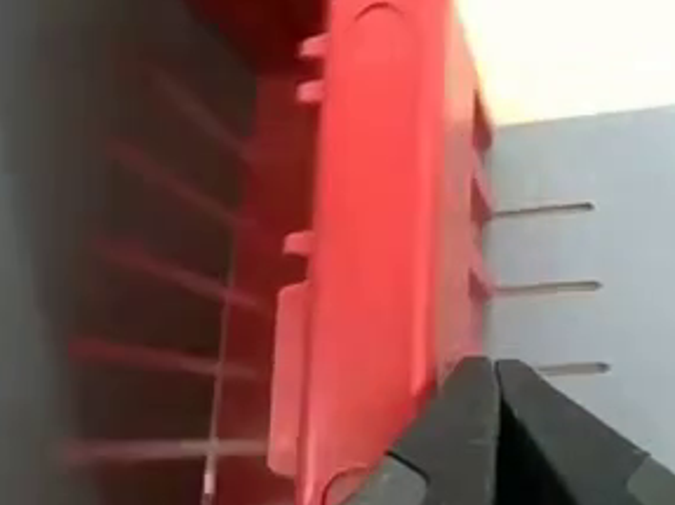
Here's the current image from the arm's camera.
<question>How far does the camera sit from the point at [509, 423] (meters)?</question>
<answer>roughly 0.086 m</answer>
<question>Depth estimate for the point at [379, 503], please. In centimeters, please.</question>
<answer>roughly 6.5 cm</answer>
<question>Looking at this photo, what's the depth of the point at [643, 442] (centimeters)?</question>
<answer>roughly 26.3 cm</answer>
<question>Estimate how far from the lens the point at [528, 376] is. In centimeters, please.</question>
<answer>roughly 9.7 cm</answer>
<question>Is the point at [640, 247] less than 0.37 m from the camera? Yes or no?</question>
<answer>yes</answer>
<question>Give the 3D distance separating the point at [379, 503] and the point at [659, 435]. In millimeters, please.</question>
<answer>roughly 230 mm</answer>
